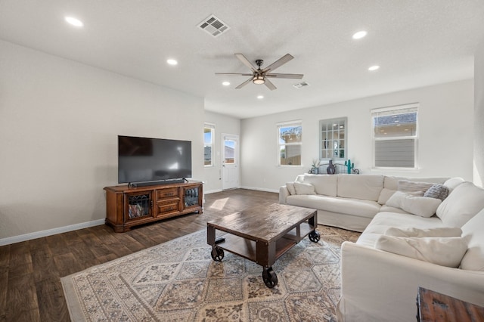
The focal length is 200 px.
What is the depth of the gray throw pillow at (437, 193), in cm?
265.0
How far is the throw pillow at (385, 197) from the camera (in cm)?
328.5
